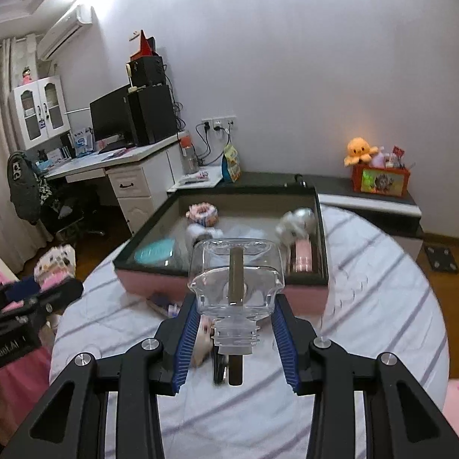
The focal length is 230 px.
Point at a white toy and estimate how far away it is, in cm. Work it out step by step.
Position in the image: (295, 225)
Edge pixels: (276, 234), (315, 217)
Apparent span = √((315 − 276)² + (234 − 217)²) = 43 px
Real span ≈ 6.5 cm
Distance = focal length × real span / apparent span = 230 × 6.5 / 43 = 34.8 cm
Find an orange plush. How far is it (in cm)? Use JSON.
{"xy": [360, 150], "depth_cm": 103.5}
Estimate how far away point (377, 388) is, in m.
0.054
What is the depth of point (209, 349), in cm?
22.1
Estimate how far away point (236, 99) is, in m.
1.252
